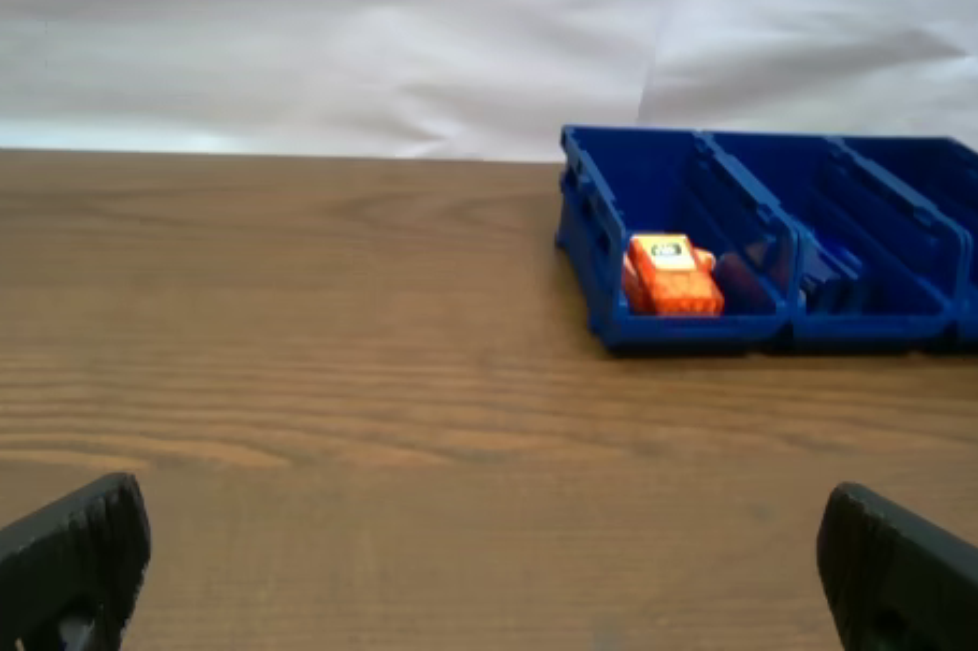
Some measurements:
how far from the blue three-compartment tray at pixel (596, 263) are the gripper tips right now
0.320m.
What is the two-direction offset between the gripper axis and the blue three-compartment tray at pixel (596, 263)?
Right: 0.055m, down: 0.106m.
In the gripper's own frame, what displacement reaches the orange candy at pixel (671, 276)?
Right: 0.096m, down: 0.106m, forward: 0.284m.
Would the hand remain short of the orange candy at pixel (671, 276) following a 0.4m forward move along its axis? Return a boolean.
False
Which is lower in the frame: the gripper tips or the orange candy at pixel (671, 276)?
The gripper tips.
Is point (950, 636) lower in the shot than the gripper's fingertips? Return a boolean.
True.
